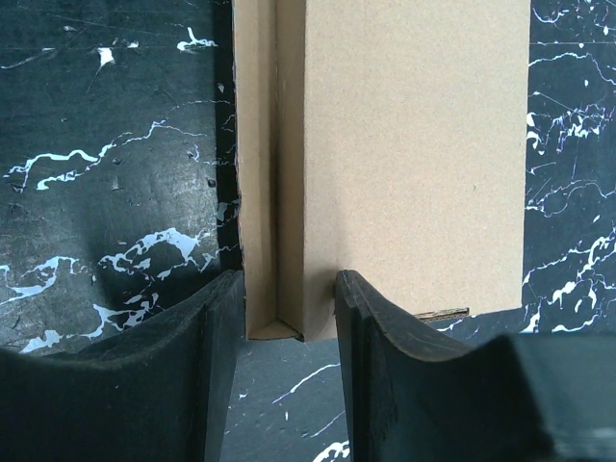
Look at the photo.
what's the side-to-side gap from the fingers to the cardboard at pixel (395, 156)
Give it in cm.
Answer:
4.5 centimetres to the right
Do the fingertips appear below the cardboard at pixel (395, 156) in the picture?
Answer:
yes
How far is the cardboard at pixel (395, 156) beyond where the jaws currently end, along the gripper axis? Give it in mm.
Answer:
approx. 43 millimetres
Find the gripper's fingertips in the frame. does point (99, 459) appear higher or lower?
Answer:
lower
